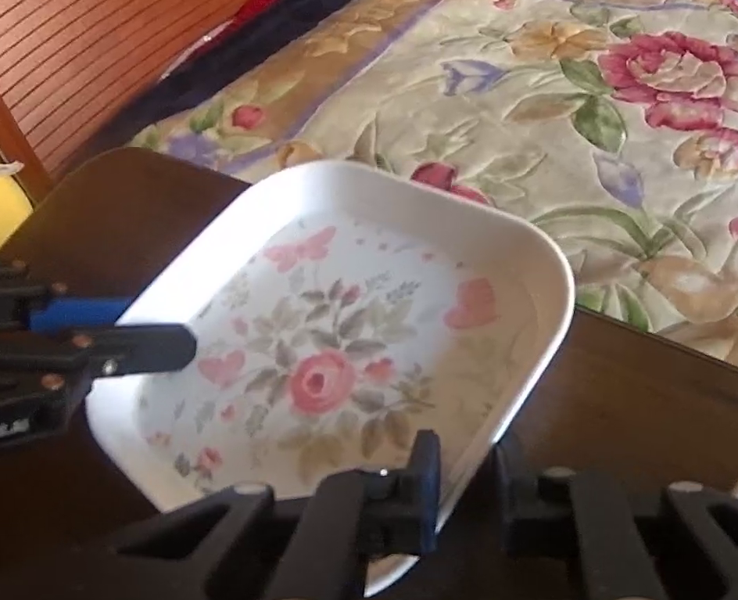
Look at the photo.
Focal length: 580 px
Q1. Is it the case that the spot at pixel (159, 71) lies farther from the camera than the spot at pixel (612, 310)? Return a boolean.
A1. True

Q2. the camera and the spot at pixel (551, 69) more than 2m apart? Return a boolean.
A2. False

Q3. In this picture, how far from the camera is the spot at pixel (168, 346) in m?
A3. About 0.183m

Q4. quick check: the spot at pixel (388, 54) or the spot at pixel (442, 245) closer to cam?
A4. The spot at pixel (442, 245)

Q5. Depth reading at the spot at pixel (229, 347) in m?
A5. About 0.190m

